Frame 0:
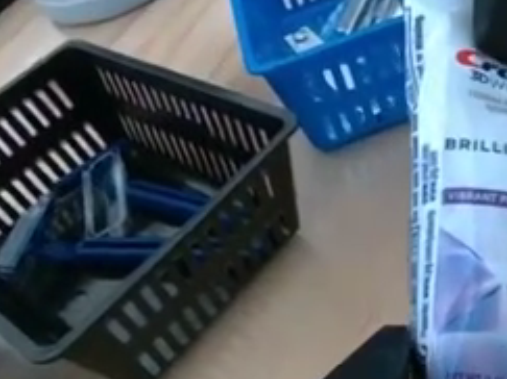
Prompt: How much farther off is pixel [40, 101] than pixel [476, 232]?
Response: Around 9.7 in

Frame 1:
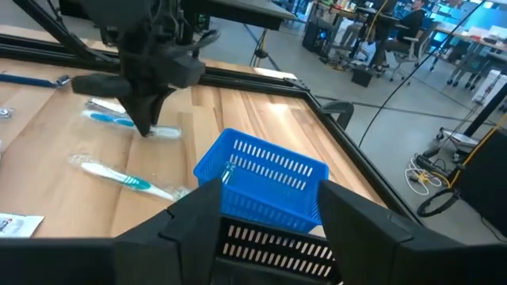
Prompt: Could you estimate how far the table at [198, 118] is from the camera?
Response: Around 18.7 in

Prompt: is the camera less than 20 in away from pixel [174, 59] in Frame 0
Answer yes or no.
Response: Yes

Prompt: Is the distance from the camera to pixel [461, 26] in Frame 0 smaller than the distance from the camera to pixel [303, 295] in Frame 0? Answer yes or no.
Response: Yes

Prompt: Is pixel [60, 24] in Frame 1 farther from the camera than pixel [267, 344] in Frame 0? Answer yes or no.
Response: Yes

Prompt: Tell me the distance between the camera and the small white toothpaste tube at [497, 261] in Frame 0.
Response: Around 3.5 in

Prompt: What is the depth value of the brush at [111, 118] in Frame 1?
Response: Around 16.1 in

